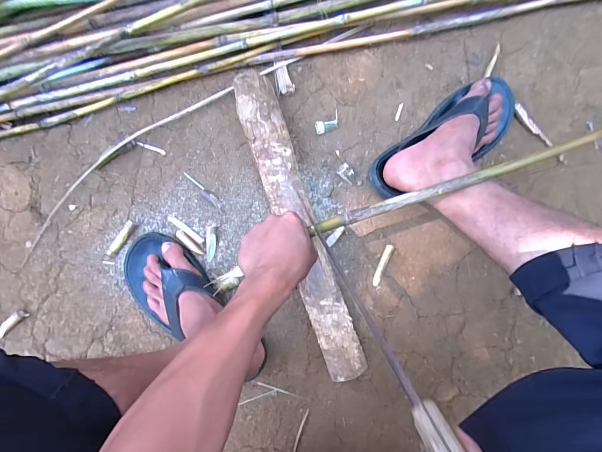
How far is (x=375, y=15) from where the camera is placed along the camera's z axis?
23.69 inches

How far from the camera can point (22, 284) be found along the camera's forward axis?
1.897ft

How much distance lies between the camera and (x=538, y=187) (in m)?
0.618

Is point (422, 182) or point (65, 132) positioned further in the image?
point (65, 132)

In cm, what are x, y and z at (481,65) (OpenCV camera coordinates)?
(31.7, -28.2, 62.3)

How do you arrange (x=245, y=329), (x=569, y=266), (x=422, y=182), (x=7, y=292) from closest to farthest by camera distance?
(x=245, y=329), (x=569, y=266), (x=422, y=182), (x=7, y=292)

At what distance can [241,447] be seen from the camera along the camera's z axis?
568 millimetres

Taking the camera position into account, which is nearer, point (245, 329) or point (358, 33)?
point (245, 329)

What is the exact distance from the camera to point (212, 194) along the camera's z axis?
23.43 inches

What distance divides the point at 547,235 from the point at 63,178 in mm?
715

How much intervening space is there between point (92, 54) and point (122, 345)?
462mm

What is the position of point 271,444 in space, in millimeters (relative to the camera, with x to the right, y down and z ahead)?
(-47, 351, 569)

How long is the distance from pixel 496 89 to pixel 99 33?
2.153 feet

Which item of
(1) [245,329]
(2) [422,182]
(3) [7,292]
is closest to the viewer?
(1) [245,329]

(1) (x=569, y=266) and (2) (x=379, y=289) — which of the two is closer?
(1) (x=569, y=266)

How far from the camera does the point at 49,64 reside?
54.9 cm

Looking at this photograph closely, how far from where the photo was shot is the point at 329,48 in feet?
2.036

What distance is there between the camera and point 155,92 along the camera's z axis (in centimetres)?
61.4

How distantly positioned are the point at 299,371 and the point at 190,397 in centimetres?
33.9

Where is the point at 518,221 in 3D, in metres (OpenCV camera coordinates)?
(0.263, -0.006, 0.428)

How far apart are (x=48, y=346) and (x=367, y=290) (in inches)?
20.66

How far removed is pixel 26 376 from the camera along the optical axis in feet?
0.953

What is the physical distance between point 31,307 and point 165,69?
44.5 centimetres
